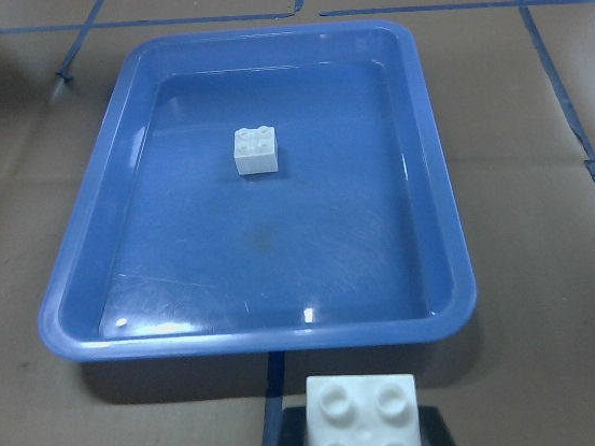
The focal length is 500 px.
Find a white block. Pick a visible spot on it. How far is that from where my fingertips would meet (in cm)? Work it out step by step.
Where the fingertips would meet: pixel (361, 441), depth ≈ 16.0 cm
White block: pixel (363, 423), depth ≈ 13.6 cm
Forward = object depth − fingertip depth = 13.6 − 16.0 = -2.4 cm
Right of the fingertips ≈ -0.1 cm
Down from the fingertips ≈ -1.3 cm
Total distance = √(forward² + right² + down²) = √((-2.4)² + (-0.1)² + (-1.3)²) = 2.7 cm
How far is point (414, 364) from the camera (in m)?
0.295
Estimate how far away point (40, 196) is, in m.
0.403
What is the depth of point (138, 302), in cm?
33.3
